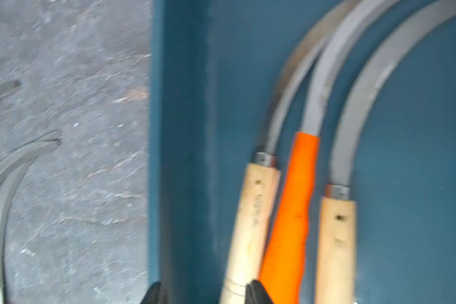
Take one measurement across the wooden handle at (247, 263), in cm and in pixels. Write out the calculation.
Physical size ≈ 2.2 cm
Edges: (228, 260), (260, 266)
Apparent size = √((260 − 228)² + (266 − 260)²) = 33 px
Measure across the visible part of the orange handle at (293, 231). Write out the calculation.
Physical size ≈ 2.3 cm
Edges: (273, 228), (307, 234)
Apparent size = √((307 − 273)² + (234 − 228)²) = 35 px
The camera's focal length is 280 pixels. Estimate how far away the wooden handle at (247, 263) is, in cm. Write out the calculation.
Depth = focal length × physical size / apparent size = 280 × 2.2 / 33 = 18.7 cm
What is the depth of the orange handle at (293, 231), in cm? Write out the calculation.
Depth = focal length × physical size / apparent size = 280 × 2.3 / 35 = 18.4 cm
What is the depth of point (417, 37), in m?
0.187
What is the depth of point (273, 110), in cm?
20.5
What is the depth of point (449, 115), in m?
0.185
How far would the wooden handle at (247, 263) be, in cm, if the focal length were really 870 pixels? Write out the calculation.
Depth = focal length × physical size / apparent size = 870 × 2.2 / 33 = 58.0 cm
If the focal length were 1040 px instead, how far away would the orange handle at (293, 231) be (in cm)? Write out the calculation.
Depth = focal length × physical size / apparent size = 1040 × 2.3 / 35 = 68.3 cm
